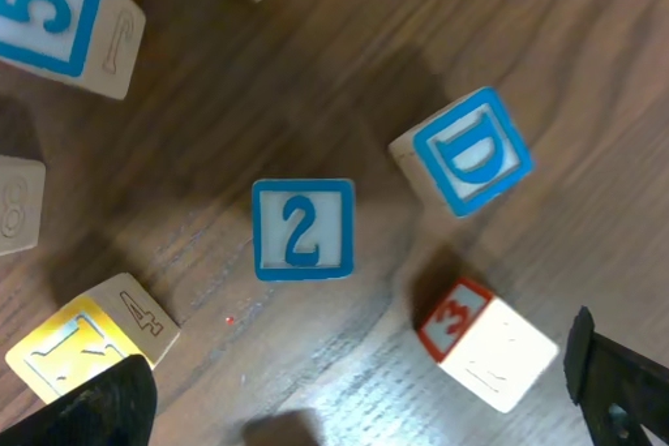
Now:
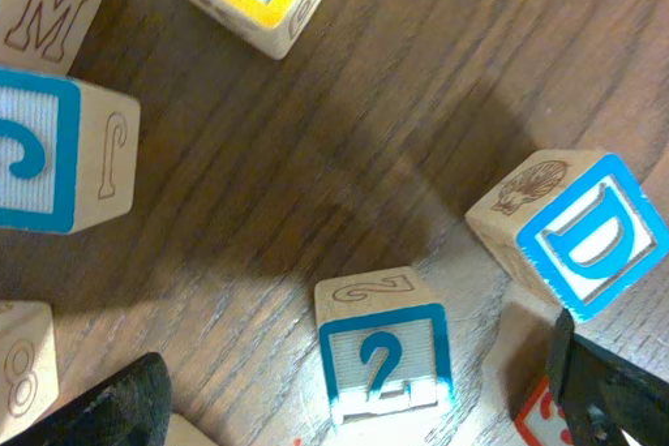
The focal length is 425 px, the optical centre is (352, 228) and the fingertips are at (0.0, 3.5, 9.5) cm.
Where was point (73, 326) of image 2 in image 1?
[60, 188]
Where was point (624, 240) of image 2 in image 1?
[495, 156]
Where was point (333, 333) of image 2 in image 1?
[264, 190]
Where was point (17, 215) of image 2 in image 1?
[41, 58]
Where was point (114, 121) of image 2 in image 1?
[125, 16]
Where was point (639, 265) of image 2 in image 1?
[507, 179]
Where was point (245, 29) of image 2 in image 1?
out of view
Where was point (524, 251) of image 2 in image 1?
[418, 152]
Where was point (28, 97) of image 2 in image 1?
out of view
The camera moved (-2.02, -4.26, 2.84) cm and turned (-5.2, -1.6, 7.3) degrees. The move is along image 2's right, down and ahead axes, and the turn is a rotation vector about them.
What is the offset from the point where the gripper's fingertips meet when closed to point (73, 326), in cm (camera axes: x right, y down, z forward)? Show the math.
Match in image 1: (60, 188)
Lens distortion: small
With the camera's turn undone = (60, 188) rotated by (5.2, 1.6, -7.3) degrees = (70, 186)
Shift in y = 186 - 326 = -140 px
Pixels from centre = 186 - 228 = -42 px
Depth = (focal length * move down - pixels from centre * move ahead) / shift = (425 * (-4.26) - (-42) * 2.84) / (-140) = (-1810.5 - (-119.28)) / (-140) = -1691.22 / (-140) = 12.1 cm
Right of the camera = (x - centre x) * depth / focal length = (73 - 352) * 12.1 / 425 = -7.9 cm
Down from the camera = (y - centre y) * depth / focal length = (326 - 228) * 12.1 / 425 = 2.8 cm
From the fingertips = (right, down, depth) - fingertips = (-7.9, 2.8, 12.1) - (0.0, 3.5, 9.5) = (-7.9, -0.7, 2.6) cm
Between the fingers? no
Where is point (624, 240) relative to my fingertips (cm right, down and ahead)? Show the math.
Match in image 1: (495, 156)
Lens distortion: small
With the camera's turn undone = (495, 156) rotated by (5.2, 1.6, -7.3) degrees = (498, 96)
Shift in y = 96 - 240 = -144 px
Pixels from centre = 96 - 228 = -132 px
Depth = (focal length * move down - pixels from centre * move ahead) / shift = (425 * (-4.26) - (-132) * 2.84) / (-144) = (-1810.5 - (-374.88)) / (-144) = -1435.62 / (-144) = 10.0 cm
Right of the camera = (x - centre x) * depth / focal length = (624 - 352) * 10.0 / 425 = 6.4 cm
Down from the camera = (y - centre y) * depth / focal length = (240 - 228) * 10.0 / 425 = 0.3 cm
From the fingertips = (right, down, depth) - fingertips = (6.4, 0.3, 10.0) - (0.0, 3.5, 9.5) = (6.4, -3.2, 0.5) cm
Between the fingers? no
